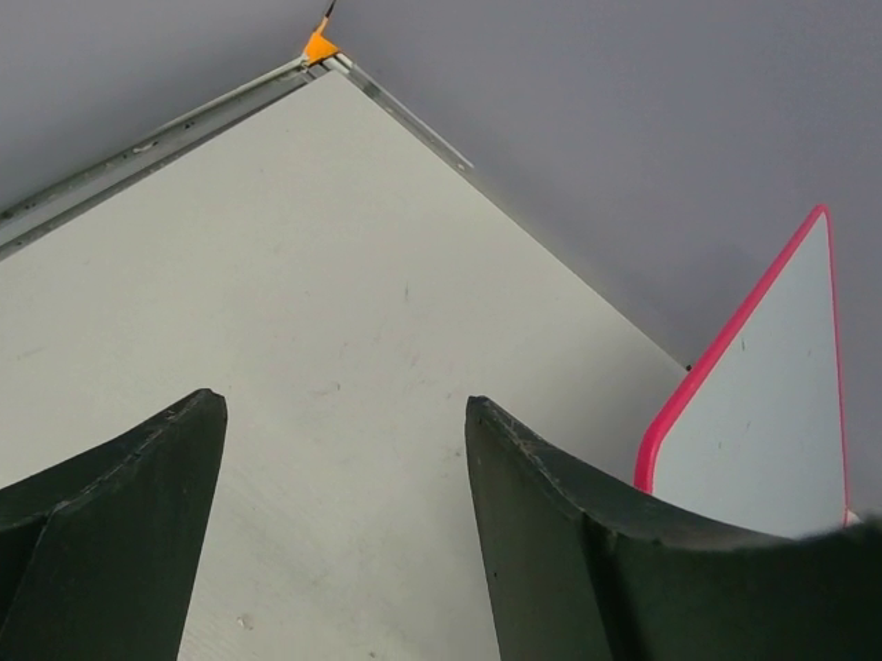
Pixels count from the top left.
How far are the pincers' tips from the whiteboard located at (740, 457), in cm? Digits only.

25.2

